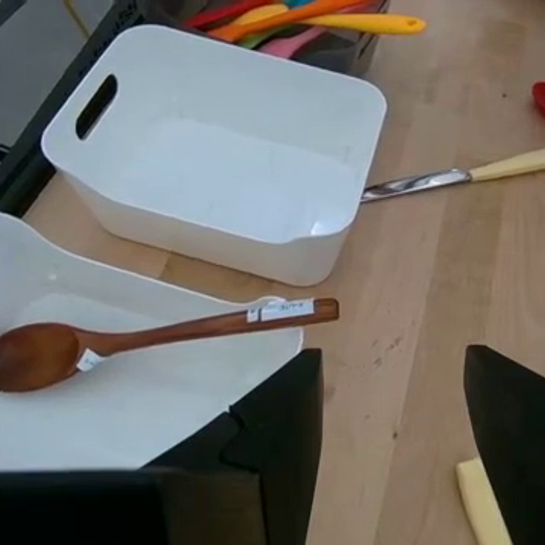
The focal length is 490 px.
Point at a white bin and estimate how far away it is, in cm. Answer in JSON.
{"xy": [217, 164], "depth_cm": 39.3}
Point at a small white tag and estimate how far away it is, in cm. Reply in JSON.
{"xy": [90, 361], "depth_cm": 27.6}
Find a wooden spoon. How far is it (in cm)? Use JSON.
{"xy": [35, 356], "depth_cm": 28.5}
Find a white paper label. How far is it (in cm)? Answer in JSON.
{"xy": [288, 309], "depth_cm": 24.6}
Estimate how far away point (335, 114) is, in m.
0.37
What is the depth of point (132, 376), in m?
0.30
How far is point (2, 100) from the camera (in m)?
1.47
